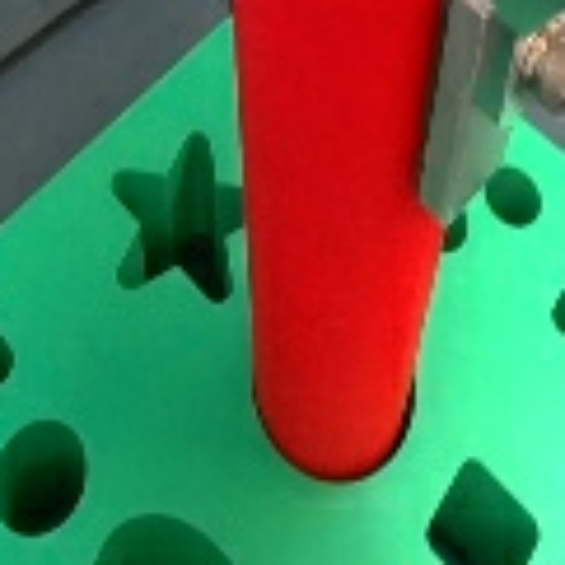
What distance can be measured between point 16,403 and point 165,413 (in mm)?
45

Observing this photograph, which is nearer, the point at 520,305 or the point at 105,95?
the point at 520,305

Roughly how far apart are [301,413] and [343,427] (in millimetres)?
12

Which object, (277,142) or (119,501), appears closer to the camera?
(277,142)

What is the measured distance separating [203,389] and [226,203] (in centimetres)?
6.1

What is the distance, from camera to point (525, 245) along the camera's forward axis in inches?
10.34

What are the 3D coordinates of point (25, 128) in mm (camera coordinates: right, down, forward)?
(-117, -53, 333)

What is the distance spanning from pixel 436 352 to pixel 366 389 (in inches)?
2.56

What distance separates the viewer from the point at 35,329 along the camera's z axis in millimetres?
237

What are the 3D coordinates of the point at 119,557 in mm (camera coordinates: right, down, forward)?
(-49, 61, 224)

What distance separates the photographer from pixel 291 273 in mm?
163

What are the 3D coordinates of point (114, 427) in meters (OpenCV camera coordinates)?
(-0.051, 0.032, 0.225)

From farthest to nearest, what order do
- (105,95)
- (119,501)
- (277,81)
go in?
(105,95) > (119,501) > (277,81)

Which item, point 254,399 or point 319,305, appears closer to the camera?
point 319,305

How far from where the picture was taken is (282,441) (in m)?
0.215

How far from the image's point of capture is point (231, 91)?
11.17 inches

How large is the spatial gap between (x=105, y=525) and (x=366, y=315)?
0.095 m

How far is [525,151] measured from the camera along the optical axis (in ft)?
0.922

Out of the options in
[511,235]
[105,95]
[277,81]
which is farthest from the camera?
[105,95]

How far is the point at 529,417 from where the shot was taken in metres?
0.235

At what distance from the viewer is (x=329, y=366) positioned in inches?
7.01

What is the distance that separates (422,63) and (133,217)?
6.84 inches

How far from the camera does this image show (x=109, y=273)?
0.809 ft
